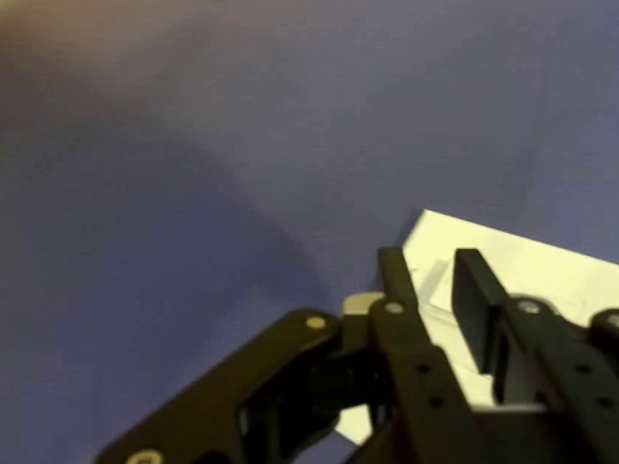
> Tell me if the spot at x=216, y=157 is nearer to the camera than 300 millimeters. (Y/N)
N
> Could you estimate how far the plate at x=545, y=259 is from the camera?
258 millimeters
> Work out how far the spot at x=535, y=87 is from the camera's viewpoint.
317 millimeters
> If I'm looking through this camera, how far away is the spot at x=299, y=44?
448 millimeters
